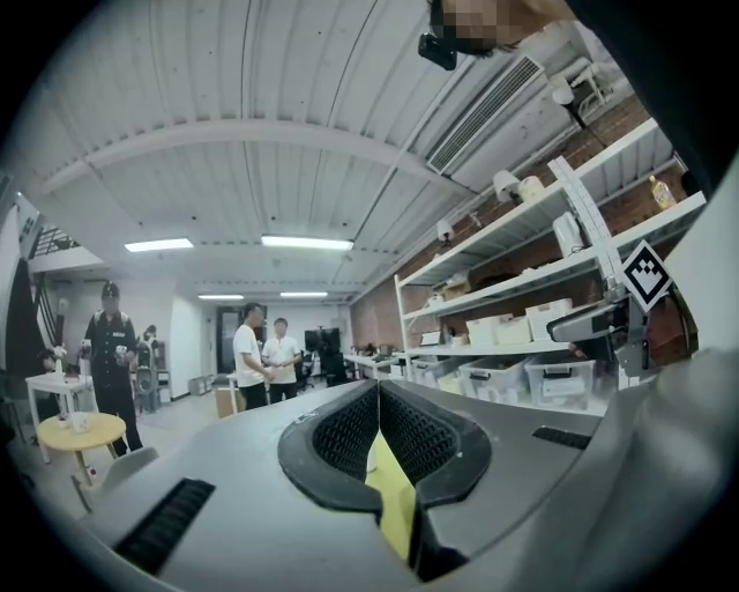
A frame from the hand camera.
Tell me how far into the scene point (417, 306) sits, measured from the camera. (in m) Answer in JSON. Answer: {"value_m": 2.95}
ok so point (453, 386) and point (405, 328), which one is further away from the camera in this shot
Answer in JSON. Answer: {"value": "point (405, 328)"}
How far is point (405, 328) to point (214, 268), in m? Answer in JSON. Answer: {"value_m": 4.14}
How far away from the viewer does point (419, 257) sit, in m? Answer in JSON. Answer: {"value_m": 2.90}
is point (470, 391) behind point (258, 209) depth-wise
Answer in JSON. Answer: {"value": false}
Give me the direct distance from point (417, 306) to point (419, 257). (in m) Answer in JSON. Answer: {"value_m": 0.86}
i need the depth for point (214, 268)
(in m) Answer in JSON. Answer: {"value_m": 3.02}
